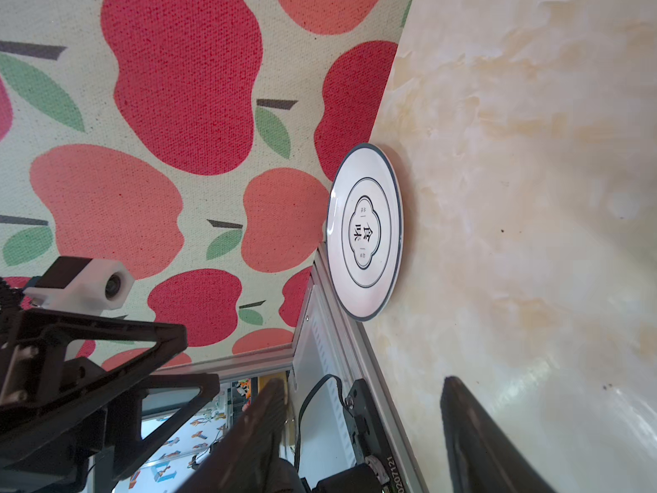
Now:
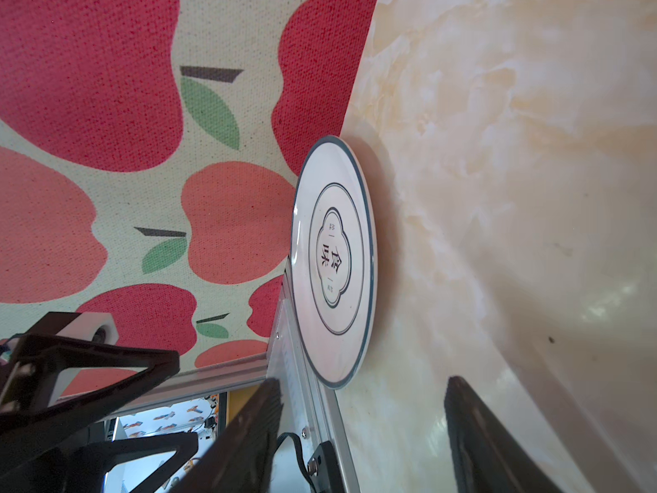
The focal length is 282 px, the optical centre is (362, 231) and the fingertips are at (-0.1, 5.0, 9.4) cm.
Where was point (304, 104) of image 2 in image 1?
[337, 124]
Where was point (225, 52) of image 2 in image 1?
[287, 89]
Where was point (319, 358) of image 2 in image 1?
[353, 306]
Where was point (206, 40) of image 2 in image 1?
[276, 81]
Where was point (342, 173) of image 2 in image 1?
[373, 167]
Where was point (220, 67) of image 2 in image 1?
[283, 99]
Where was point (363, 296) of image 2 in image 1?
[392, 246]
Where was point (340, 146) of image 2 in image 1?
[372, 149]
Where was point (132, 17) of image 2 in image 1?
[231, 68]
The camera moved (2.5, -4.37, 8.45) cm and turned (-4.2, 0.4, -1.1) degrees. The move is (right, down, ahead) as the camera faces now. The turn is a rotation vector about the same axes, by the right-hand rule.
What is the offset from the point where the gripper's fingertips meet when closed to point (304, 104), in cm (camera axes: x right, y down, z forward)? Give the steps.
Match in image 1: (337, 124)
Lens distortion: small
Without the rotation = (337, 124) rotated by (4.2, -0.4, 1.1) degrees = (337, 99)
Disparity in x = 337 - 304 = 33 px
Pixels from centre = 337 - 362 = -25 px
Depth = (focal length · move right - pixels from centre · move ahead) / disparity = (282 · 2.5 - (-25) · 8.45) / 33 = (705 - (-211.25)) / 33 = 916.25 / 33 = 27.8 cm
Right of the camera ≈ -5.8 cm
Down from the camera ≈ -11.7 cm
From the fingertips = (right, down, depth) - fingertips = (-5.8, -11.7, 27.8) - (-0.1, 5.0, 9.4) = (-5.7, -16.7, 18.4) cm
If I closed now, would that point be between the fingertips? no
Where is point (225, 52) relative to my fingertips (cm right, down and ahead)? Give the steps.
Match in image 1: (287, 89)
Lens distortion: small
Without the rotation = (287, 89) rotated by (4.2, -0.4, 1.1) degrees = (285, 60)
Disparity in x = 285 - 225 = 60 px
Pixels from centre = 285 - 362 = -77 px
Depth = (focal length · move right - pixels from centre · move ahead) / disparity = (282 · 2.5 - (-77) · 8.45) / 60 = (705 - (-650.65)) / 60 = 1355.65 / 60 = 22.6 cm
Right of the camera ≈ -11.1 cm
Down from the camera ≈ -13.4 cm
From the fingertips = (right, down, depth) - fingertips = (-11.1, -13.4, 22.6) - (-0.1, 5.0, 9.4) = (-11.0, -18.4, 13.2) cm
If I closed now, would that point be between the fingertips? no
